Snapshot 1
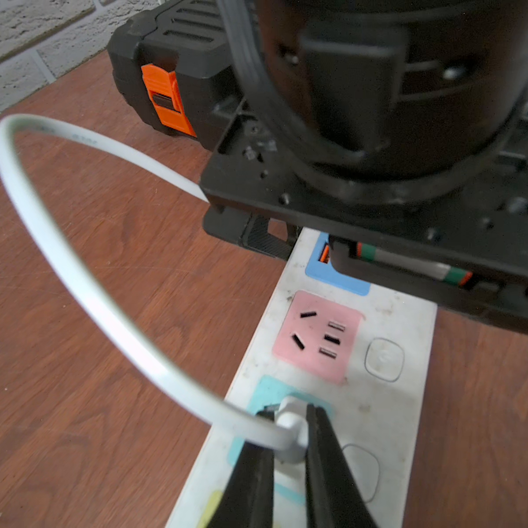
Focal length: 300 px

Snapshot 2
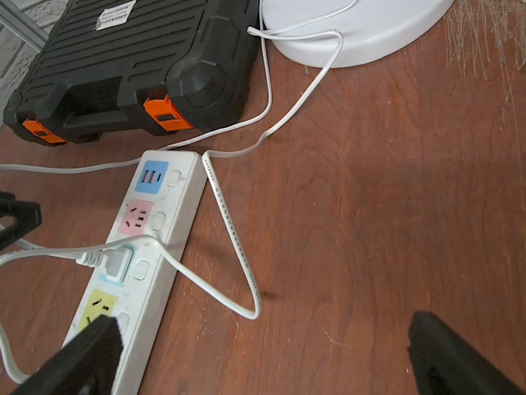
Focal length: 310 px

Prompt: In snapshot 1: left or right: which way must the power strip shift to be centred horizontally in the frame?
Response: left

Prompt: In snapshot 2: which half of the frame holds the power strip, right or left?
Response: left

